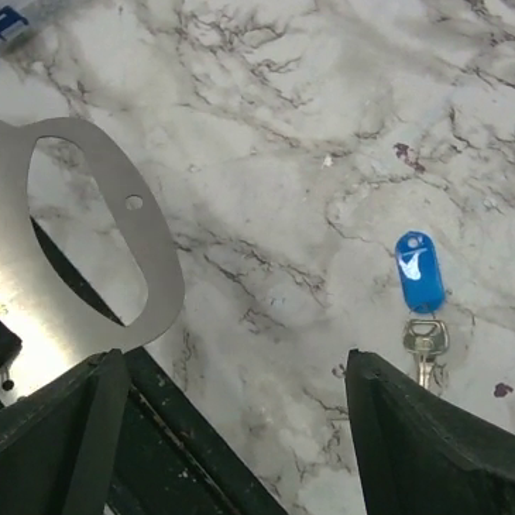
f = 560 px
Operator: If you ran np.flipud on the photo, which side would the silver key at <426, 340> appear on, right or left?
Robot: right
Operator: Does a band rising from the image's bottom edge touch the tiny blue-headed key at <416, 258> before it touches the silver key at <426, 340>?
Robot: no
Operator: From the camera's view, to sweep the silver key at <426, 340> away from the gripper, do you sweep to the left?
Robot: no
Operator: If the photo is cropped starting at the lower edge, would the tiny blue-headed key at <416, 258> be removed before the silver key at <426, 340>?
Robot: no
